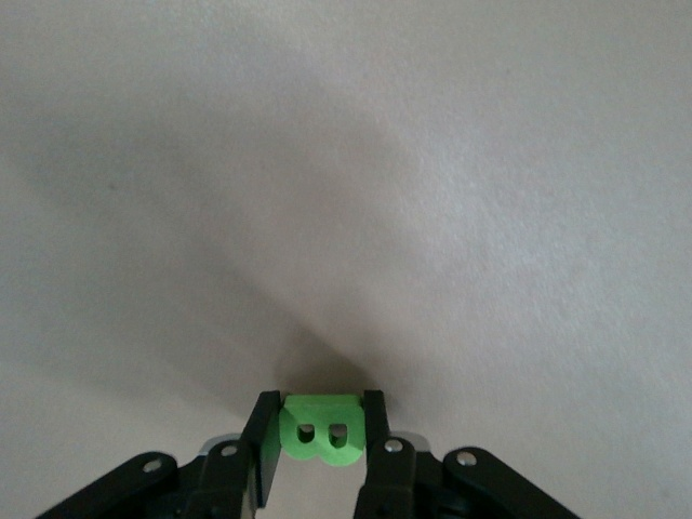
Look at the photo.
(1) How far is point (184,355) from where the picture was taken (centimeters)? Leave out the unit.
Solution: 16.0
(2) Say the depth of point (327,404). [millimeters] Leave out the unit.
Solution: 144
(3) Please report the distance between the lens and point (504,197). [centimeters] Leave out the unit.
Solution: 14.5
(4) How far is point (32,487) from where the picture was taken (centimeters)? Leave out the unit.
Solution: 17.3
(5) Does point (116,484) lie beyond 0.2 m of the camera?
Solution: No.
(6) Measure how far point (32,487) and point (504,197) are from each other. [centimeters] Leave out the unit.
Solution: 22.1
